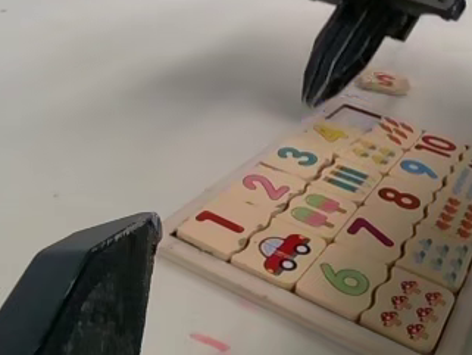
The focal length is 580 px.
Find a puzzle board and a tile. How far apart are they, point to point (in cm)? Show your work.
Puzzle board: at (358, 229), depth ≈ 26.2 cm
Tile: at (341, 283), depth ≈ 22.8 cm
Offset in the image plane ≈ 2.0 cm
Depth offset = 26.2 - 22.8 = 3.4 cm
Distance = √(offset in the image plane² + depth offset²) = √(2.0² + 3.4²) = 3.9 cm
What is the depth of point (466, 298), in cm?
23.7
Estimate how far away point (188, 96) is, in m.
0.36
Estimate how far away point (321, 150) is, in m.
0.32
